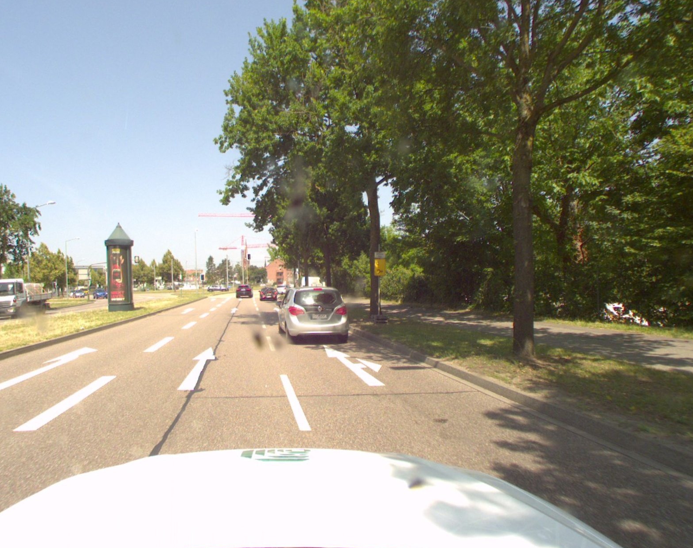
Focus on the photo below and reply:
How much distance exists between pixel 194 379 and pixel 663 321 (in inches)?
523

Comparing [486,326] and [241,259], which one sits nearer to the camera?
[486,326]

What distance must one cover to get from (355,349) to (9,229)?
3393 cm

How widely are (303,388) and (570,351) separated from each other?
586 cm

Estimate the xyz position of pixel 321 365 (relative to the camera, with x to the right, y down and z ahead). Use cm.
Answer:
(-54, 176, 833)

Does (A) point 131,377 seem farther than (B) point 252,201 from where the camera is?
No

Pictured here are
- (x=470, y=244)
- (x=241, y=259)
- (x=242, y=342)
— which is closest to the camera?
(x=242, y=342)

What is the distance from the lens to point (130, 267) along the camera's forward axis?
79.8 ft

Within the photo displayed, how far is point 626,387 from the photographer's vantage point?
6.54m

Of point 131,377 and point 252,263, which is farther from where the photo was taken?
point 252,263

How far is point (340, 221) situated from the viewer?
1015 inches

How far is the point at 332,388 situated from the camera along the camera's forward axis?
260 inches

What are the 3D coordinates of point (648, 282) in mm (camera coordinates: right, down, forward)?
(8835, 283, 14820)

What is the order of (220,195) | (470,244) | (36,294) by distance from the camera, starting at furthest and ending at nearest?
(36,294)
(470,244)
(220,195)

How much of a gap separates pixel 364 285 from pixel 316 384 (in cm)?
3165

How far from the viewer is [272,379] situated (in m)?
7.08

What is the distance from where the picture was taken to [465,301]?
2175 cm

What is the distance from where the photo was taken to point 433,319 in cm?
1820

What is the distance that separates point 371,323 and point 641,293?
7.96m

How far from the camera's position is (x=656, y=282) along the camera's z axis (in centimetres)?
1390

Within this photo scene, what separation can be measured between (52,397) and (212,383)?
2352 millimetres

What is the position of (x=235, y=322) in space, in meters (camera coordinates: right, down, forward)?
(-5.15, 2.14, 18.82)

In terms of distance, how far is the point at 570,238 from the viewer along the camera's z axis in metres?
17.8
